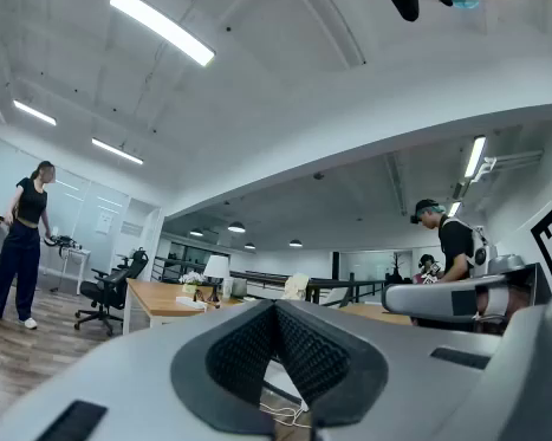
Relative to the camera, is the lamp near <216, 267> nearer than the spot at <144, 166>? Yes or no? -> Yes
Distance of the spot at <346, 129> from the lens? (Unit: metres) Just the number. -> 1.6
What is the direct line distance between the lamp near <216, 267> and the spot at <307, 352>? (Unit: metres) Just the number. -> 1.3
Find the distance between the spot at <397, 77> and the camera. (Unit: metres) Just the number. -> 1.3
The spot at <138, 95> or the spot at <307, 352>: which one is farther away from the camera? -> spot at <138, 95>
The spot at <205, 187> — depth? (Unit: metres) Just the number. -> 3.3
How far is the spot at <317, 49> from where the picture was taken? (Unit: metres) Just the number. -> 1.7
